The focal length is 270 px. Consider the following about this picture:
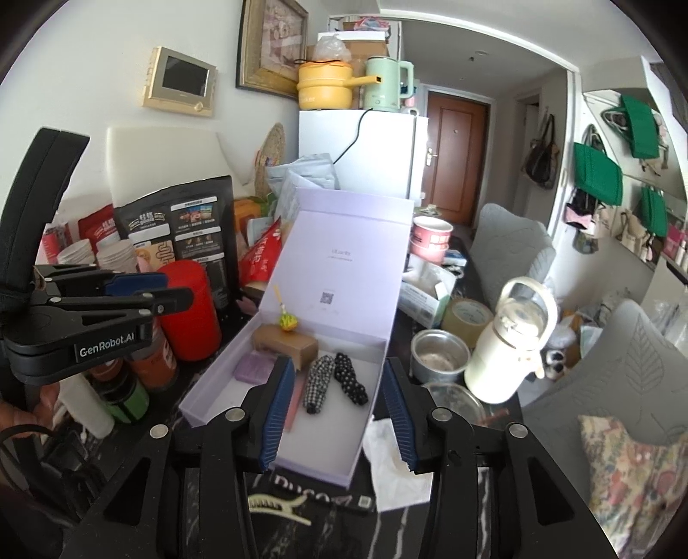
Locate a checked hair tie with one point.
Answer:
(318, 385)

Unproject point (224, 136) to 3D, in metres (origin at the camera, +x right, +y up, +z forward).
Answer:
(-0.329, 0.453, 0.615)

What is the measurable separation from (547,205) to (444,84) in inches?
90.79

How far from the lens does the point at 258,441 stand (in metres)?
0.072

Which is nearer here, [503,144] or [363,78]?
[363,78]

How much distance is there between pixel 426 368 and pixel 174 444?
0.340 meters

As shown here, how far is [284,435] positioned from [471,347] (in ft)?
1.210

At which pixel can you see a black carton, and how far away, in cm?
(318, 499), 23.5 cm

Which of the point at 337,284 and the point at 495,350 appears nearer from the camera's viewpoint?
the point at 495,350

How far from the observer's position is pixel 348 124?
2.794 ft

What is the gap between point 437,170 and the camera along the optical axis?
3.339m

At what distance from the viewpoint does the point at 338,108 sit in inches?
33.15

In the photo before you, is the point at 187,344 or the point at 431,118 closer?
the point at 187,344

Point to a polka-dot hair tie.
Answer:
(351, 379)

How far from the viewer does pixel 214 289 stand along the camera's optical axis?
0.455m

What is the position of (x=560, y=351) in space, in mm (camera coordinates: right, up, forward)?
(1445, -381, 1246)

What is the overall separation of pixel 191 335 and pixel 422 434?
392 millimetres

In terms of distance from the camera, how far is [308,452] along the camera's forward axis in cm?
28.6

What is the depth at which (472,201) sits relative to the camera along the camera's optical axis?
3.376 metres

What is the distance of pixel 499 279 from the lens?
0.620m
